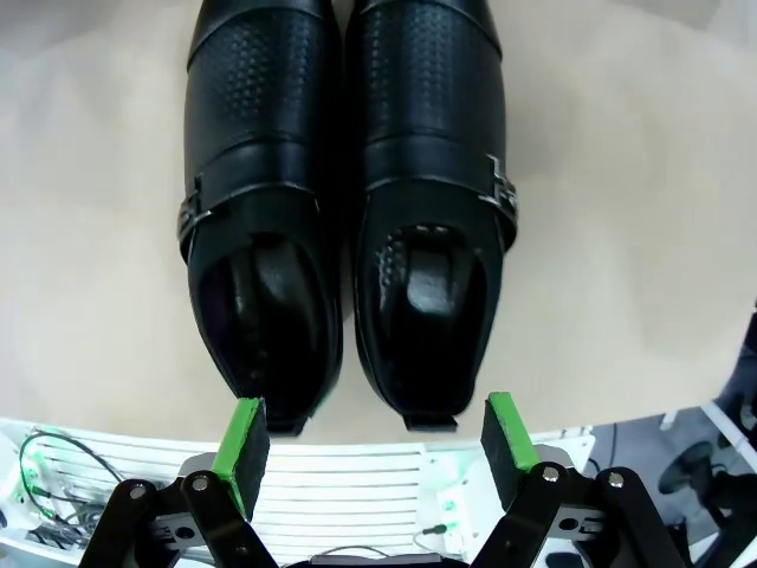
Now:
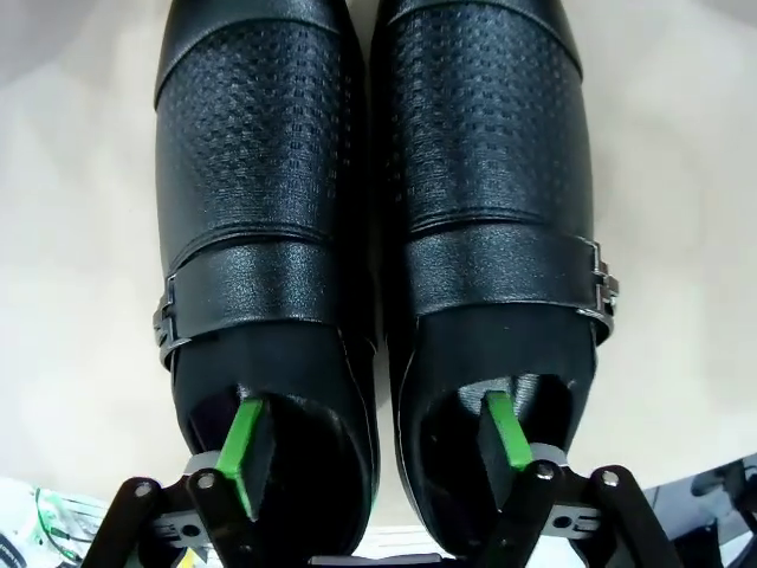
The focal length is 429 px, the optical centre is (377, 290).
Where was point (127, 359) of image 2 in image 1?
[135, 278]
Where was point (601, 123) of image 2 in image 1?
[524, 93]
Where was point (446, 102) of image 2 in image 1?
[393, 64]
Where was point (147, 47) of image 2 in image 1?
[179, 25]
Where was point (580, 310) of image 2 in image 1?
[480, 195]
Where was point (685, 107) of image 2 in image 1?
[599, 82]
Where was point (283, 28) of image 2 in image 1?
[288, 15]
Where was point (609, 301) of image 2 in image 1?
[507, 197]
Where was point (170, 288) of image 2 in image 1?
[197, 182]
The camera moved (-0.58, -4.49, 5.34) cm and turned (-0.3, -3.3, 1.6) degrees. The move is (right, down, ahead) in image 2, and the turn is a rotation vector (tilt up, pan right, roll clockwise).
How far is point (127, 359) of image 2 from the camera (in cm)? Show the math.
In image 1: (135, 278)
Lens distortion: too large to triangulate
Depth ≈ 21.6 cm
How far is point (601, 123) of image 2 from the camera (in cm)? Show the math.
In image 1: (524, 93)
Lens distortion: too large to triangulate
Depth ≈ 16.9 cm
